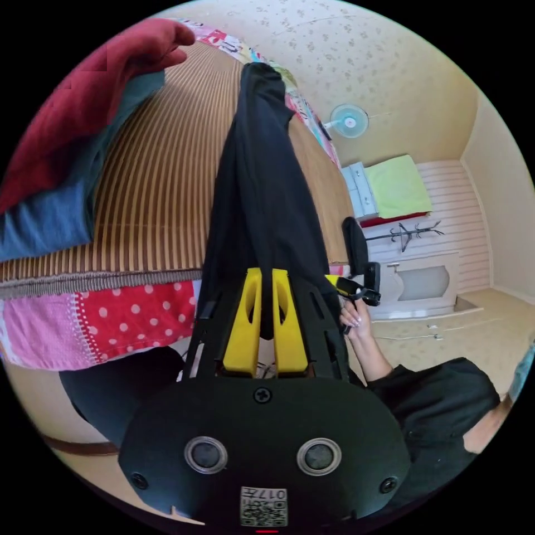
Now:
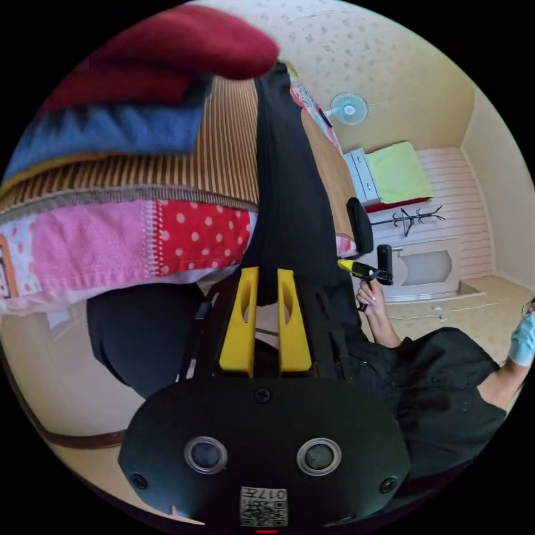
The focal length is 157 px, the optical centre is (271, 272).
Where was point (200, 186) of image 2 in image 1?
[122, 266]
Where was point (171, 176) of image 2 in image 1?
[90, 259]
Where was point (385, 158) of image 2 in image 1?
[384, 171]
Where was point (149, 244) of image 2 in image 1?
[82, 339]
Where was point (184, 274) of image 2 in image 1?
[127, 354]
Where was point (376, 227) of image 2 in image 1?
[372, 242]
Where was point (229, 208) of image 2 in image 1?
[162, 285]
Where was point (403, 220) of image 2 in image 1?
[401, 235]
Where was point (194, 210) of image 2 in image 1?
[118, 298]
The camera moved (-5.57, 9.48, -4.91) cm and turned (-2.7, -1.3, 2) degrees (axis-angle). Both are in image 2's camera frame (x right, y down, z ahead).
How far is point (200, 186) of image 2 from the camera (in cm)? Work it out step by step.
In image 1: (122, 266)
Lens distortion: too large to triangulate
Estimated depth ≈ 16.1 cm
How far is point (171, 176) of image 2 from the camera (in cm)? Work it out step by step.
In image 1: (90, 259)
Lens distortion: too large to triangulate
Estimated depth ≈ 13.4 cm
